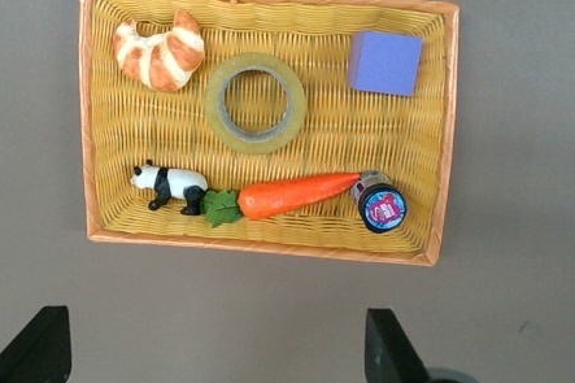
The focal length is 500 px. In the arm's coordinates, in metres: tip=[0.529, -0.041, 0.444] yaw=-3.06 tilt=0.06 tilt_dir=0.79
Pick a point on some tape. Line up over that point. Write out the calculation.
Tape: pixel (266, 142)
Where the gripper would land: (258, 154)
Offset right in the image ≈ 0.009 m
Offset up in the image ≈ 0.015 m
Image right, in the arm's axes = (cos(yaw), sin(yaw)) = (cos(-3.06), sin(-3.06)) = (-0.997, -0.082)
Image up, in the arm's axes = (-sin(yaw), cos(yaw)) = (0.082, -0.997)
Move = offset right × image right + offset up × image up = 0.009 × (-0.997, -0.082) + 0.015 × (0.082, -0.997) = (-0.008, -0.016) m
Target = tip + move = (0.529, -0.041) + (-0.008, -0.016) = (0.521, -0.057) m
Distance to move = √((-0.008)² + (-0.016)²) = 0.018 m
Lined up already (within 0.02 m)? 0.018 < 0.02, so yes
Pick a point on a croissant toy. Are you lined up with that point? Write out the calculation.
Croissant toy: pixel (162, 59)
Where the gripper would land: (258, 154)
Offset right in the image ≈ -0.101 m
Offset up in the image ≈ 0.111 m
Image right, in the arm's axes = (cos(yaw), sin(yaw)) = (cos(-3.06), sin(-3.06)) = (-0.997, -0.082)
Image up, in the arm's axes = (-sin(yaw), cos(yaw)) = (0.082, -0.997)
Move = offset right × image right + offset up × image up = -0.101 × (-0.997, -0.082) + 0.111 × (0.082, -0.997) = (0.110, -0.102) m
Target = tip + move = (0.529, -0.041) + (0.110, -0.102) = (0.639, -0.143) m
Distance to move = √(0.110² + (-0.102)²) = 0.150 m
Lined up (within 0.02 m)? 0.150 ≥ 0.02, so no
